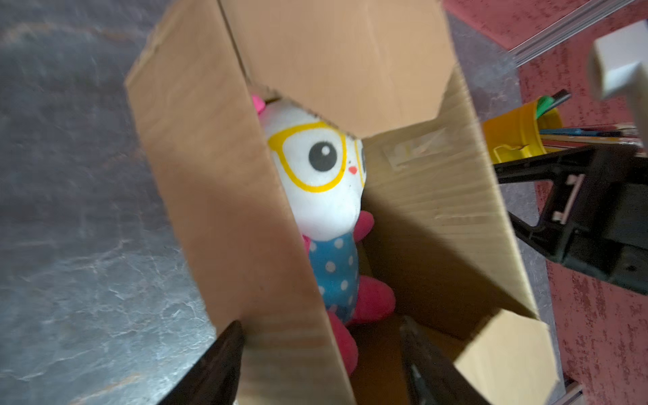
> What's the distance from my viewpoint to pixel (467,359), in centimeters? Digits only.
10
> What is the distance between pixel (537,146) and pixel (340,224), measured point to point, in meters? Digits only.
0.31
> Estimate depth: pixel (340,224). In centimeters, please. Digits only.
17
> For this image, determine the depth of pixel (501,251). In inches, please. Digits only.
6
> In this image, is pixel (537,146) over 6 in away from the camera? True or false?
true
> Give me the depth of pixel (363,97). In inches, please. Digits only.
4
